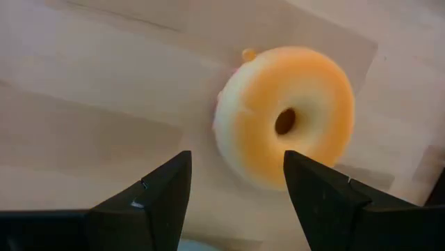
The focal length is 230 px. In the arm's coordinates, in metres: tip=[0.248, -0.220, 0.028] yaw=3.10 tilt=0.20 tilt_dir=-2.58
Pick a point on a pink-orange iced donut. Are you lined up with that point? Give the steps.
Pink-orange iced donut: at (285, 118)
Going straight down, the gripper lands at: (231, 144)
Gap right in the picture ≈ 0.039 m
Gap up in the picture ≈ 0.012 m
Picture right, in the arm's axes = (cos(yaw), sin(yaw)) = (cos(3.10), sin(3.10)) = (-0.999, 0.042)
Picture up, in the arm's axes = (-sin(yaw), cos(yaw)) = (-0.042, -0.999)
Move = gap right × picture right + gap up × picture up = 0.039 × (-0.999, 0.042) + 0.012 × (-0.042, -0.999) = (-0.039, -0.010) m
Goal = tip + move = (0.248, -0.220) + (-0.039, -0.010) = (0.209, -0.230) m
Distance to move = √((-0.039)² + (-0.010)²) = 0.040 m
Lined up (within 0.02 m)? 0.040 ≥ 0.02, so no
